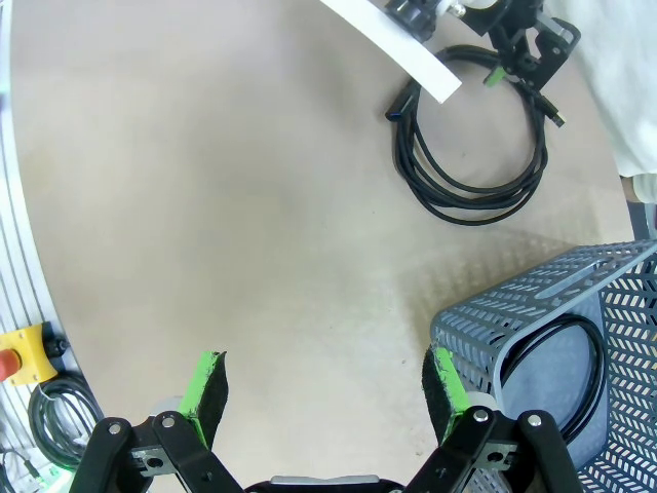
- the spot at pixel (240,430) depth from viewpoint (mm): 293
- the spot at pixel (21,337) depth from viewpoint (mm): 348
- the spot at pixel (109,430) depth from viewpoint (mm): 80
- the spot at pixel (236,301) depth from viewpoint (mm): 290
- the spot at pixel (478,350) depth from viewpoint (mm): 206
